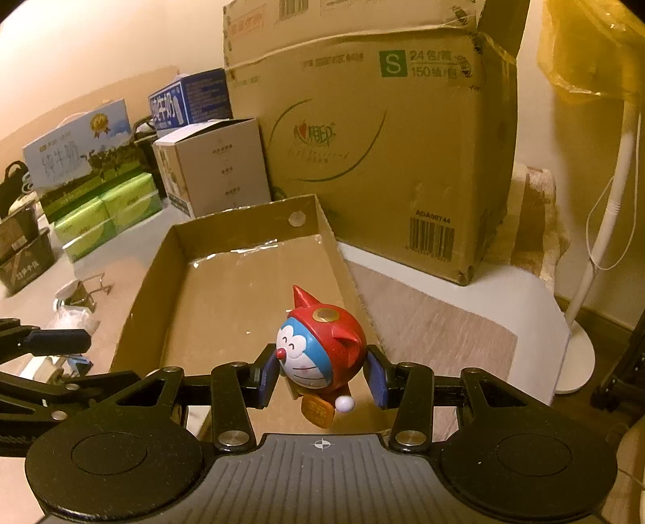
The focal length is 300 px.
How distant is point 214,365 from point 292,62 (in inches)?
14.14

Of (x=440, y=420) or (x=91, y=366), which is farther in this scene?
(x=91, y=366)

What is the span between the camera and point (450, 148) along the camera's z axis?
9.68 inches

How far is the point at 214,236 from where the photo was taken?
0.411 m

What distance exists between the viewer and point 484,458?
1.81 inches

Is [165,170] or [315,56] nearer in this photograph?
[315,56]

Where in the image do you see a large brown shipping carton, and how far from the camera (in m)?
(374,152), 0.307 m

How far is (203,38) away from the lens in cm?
115.6

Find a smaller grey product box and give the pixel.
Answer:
(218,165)

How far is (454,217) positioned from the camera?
285 mm

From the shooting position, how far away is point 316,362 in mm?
115

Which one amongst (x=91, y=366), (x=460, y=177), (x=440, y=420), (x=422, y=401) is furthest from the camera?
(x=91, y=366)

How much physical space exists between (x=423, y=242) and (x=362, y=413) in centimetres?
20.2

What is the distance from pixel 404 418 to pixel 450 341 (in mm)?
228

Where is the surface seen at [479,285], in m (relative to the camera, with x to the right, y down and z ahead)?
(0.186, 0.008, 0.321)

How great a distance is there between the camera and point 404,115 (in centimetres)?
25.6

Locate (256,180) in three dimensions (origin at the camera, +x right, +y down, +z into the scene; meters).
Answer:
(-0.100, -0.153, 0.444)

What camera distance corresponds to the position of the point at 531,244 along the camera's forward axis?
1.200 feet

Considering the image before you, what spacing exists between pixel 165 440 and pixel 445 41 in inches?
12.18
